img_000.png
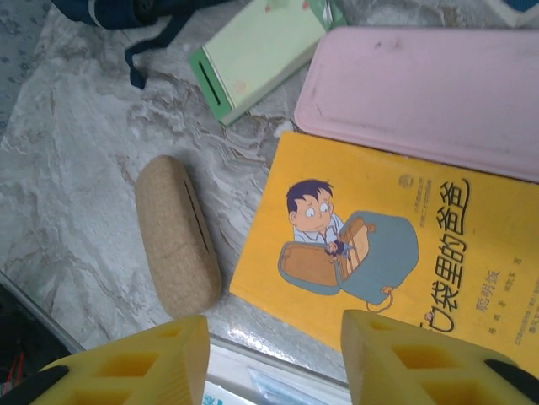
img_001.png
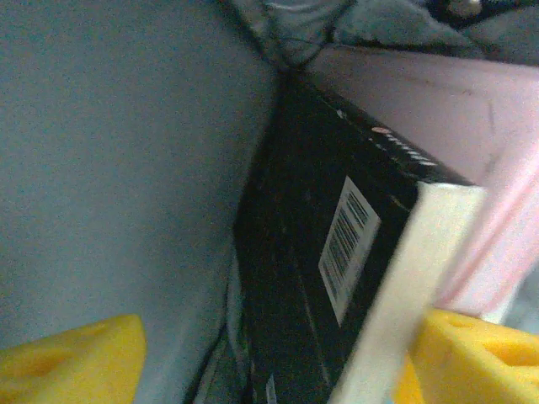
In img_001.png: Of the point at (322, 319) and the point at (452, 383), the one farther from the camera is the point at (322, 319).
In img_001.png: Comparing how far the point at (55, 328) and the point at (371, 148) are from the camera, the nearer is the point at (371, 148).
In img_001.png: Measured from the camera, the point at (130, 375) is 8.6 cm away.
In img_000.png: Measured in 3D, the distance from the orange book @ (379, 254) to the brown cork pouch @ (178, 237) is 16.7 cm.
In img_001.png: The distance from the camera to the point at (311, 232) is 12.4 cm.
